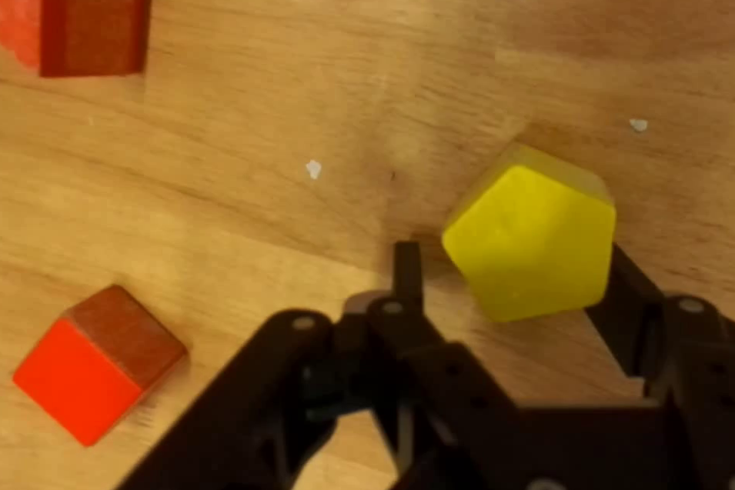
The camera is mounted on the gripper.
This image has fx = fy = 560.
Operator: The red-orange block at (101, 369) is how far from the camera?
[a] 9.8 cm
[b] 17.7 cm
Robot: b
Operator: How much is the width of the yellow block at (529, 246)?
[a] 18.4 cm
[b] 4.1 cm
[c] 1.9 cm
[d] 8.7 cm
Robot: b
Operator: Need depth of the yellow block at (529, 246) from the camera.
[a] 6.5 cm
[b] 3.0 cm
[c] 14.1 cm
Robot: c
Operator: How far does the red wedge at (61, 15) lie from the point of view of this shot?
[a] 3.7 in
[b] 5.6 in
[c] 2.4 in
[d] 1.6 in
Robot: b
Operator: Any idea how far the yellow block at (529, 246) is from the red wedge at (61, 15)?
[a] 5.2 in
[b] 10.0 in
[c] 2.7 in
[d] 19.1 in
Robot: a
